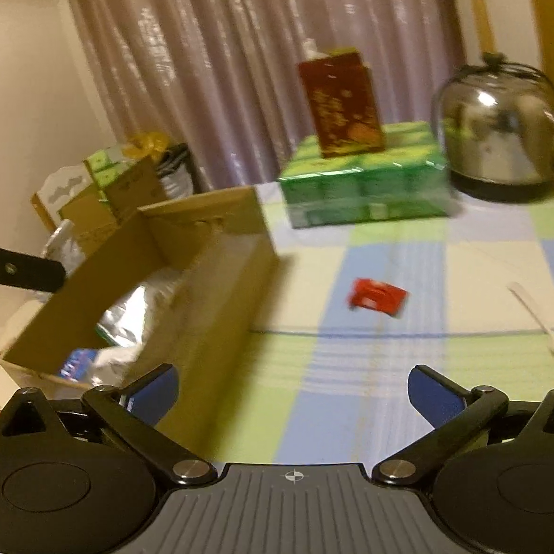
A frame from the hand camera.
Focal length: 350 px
> From end to end, how long is the red packet? Use inches.
2.5
> Do you think the red carton or the red packet is closer to the camera?
red packet
> For the white plastic spoon and the steel kettle, whose distance to the camera is larger?
steel kettle
> Between the steel kettle near column 501, row 132 and the red packet near column 377, row 298, how far is it? Use inches.
14.1
